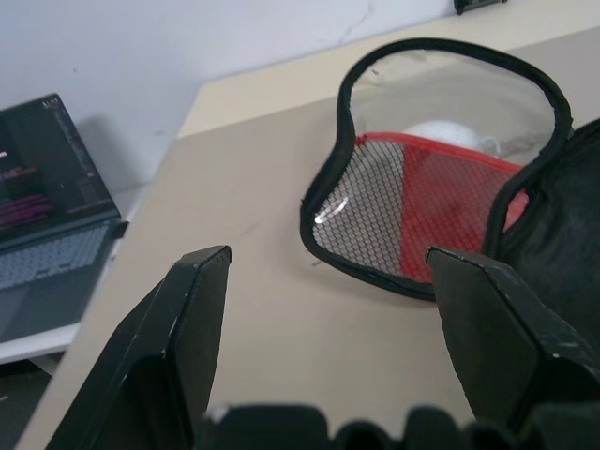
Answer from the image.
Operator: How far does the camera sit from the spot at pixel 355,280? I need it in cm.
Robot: Around 22.4 cm.
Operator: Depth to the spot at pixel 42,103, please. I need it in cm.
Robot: Around 65.7 cm.
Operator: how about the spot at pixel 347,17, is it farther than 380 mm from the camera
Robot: Yes.
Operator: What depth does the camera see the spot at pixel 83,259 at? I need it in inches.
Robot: Around 26.0 in.
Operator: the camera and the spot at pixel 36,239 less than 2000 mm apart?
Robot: Yes.
